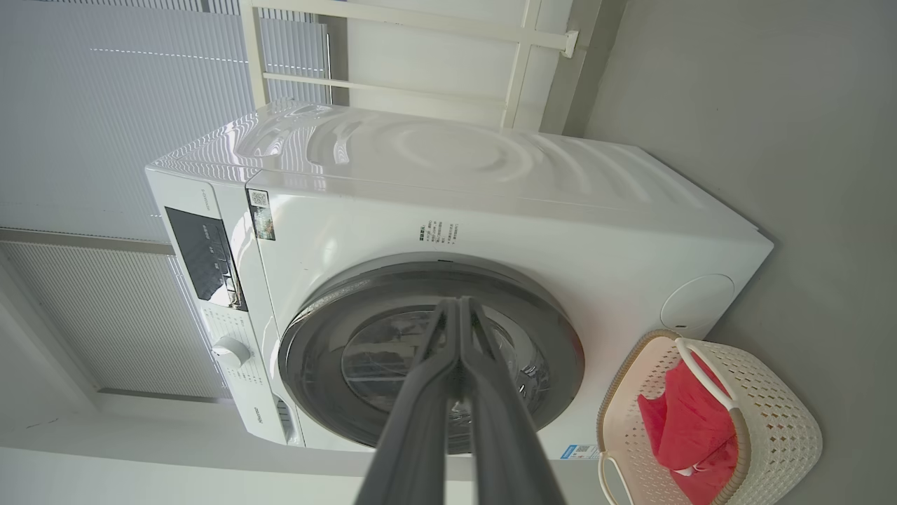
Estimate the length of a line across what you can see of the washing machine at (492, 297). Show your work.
True size: about 76.8 cm
Edge pixels: (177, 258), (712, 325)
Size in pixels = sqrt((712 - 177)^2 + (325 - 258)^2) = 539 px
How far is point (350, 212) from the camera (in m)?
0.41
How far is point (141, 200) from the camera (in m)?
1.39
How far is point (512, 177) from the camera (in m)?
0.52
